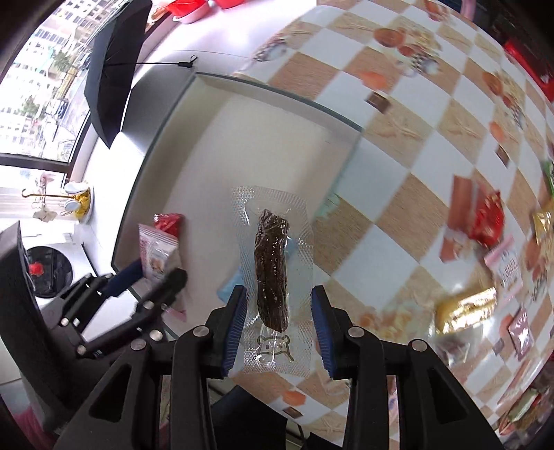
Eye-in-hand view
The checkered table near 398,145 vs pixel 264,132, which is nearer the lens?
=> The checkered table near 398,145
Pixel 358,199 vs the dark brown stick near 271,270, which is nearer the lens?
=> The dark brown stick near 271,270
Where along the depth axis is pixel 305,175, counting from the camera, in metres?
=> 0.172 m
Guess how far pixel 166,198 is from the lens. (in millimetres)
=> 207 mm
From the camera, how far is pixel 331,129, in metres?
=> 0.160 m
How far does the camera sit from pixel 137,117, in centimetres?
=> 98.1 cm
